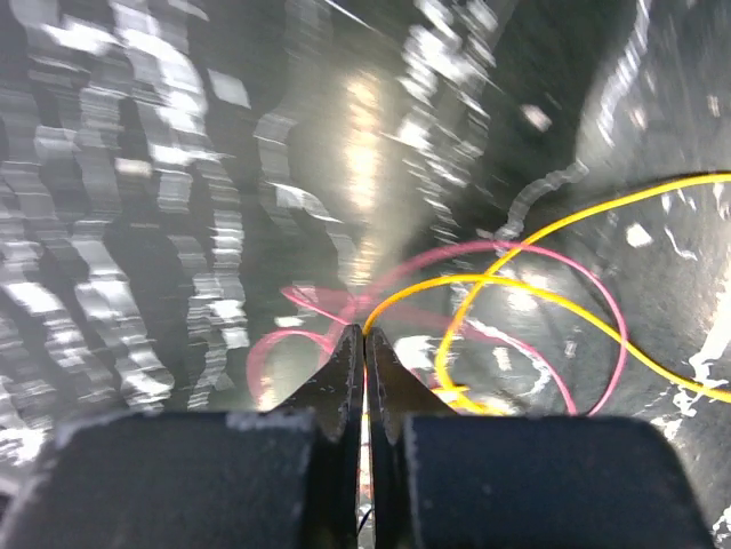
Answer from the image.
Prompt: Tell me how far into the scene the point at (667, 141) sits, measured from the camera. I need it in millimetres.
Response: The point at (667, 141) sits about 125 mm away.

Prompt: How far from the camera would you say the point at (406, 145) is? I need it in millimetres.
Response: 148 mm.

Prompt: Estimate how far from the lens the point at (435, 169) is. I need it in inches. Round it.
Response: It's 6 in away.

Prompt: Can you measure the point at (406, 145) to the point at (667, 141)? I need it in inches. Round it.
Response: It comes to 3 in.

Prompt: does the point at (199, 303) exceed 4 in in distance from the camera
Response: Yes

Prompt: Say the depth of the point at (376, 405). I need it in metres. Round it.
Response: Approximately 0.09 m.

